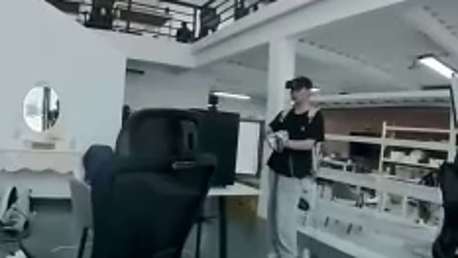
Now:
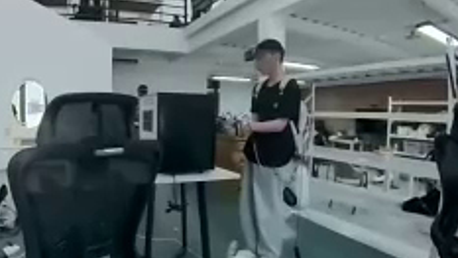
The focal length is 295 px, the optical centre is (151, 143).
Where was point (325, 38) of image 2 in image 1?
[328, 63]
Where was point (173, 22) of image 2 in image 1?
[179, 36]
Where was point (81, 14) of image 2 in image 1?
[92, 22]
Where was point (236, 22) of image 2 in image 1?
[246, 43]
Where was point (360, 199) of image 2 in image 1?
[356, 218]
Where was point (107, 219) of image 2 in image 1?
[167, 229]
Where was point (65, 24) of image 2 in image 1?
[82, 31]
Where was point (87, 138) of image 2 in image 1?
[164, 152]
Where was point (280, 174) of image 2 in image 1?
[295, 192]
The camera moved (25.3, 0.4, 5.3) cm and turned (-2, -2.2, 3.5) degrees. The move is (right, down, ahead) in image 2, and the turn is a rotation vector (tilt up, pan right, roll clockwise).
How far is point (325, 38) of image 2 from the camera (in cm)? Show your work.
In image 1: (328, 63)
Lens distortion: too large to triangulate
Depth by eye ≈ 422.1 cm
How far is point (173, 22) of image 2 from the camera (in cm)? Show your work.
In image 1: (179, 36)
Lens distortion: too large to triangulate
Depth by eye ≈ 553.6 cm
